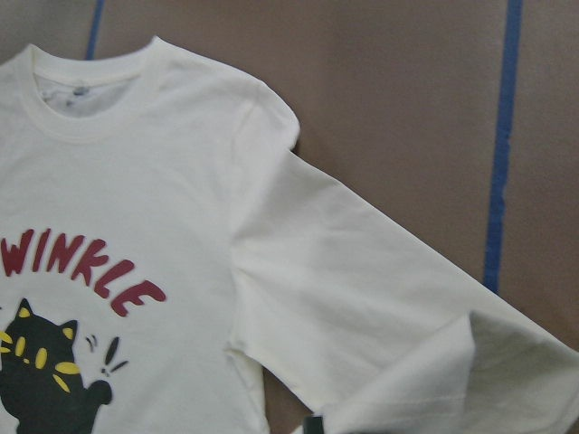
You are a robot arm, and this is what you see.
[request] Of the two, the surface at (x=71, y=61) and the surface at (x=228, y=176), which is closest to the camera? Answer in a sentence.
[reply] I'd say the surface at (x=228, y=176).
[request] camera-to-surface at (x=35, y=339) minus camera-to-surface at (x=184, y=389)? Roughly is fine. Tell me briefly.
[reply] Something like 2 inches.
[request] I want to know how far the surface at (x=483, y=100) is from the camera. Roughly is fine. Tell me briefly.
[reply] Roughly 12 inches.
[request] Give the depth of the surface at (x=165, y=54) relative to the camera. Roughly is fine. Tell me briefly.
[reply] Roughly 16 inches.
